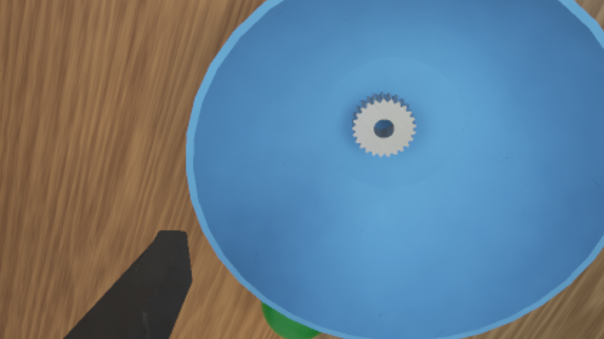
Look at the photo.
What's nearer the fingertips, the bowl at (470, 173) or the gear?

the gear

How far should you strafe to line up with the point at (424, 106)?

right: 26 mm

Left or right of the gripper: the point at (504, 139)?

right

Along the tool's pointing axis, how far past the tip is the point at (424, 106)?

around 129 mm

